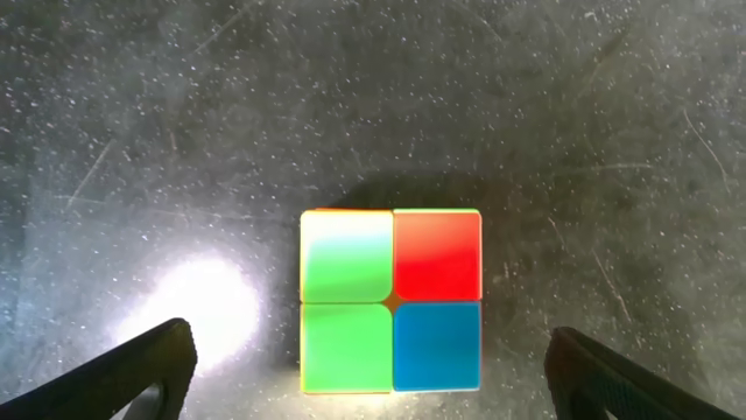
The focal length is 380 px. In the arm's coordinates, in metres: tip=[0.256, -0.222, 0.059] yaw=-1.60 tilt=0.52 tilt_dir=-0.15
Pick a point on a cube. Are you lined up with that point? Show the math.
Cube: at (391, 300)
Where the gripper would land: (371, 327)
Error right in the image ≈ 0.005 m
Error up in the image ≈ 0.007 m
Image right, in the arm's axes = (cos(yaw), sin(yaw)) = (cos(-1.60), sin(-1.60)) = (-0.029, -1.000)
Image up, in the arm's axes = (-sin(yaw), cos(yaw)) = (1.000, -0.029)
Move = error right · image right + error up · image up = 0.005 · (-0.029, -1.000) + 0.007 · (1.000, -0.029) = (0.007, -0.005) m
Goal = tip + move = (0.256, -0.222) + (0.007, -0.005) = (0.263, -0.227) m
Length of the move = √(0.007² + (-0.005)²) = 0.009 m
Lined up (within 0.02 m)? 0.009 < 0.02, so yes
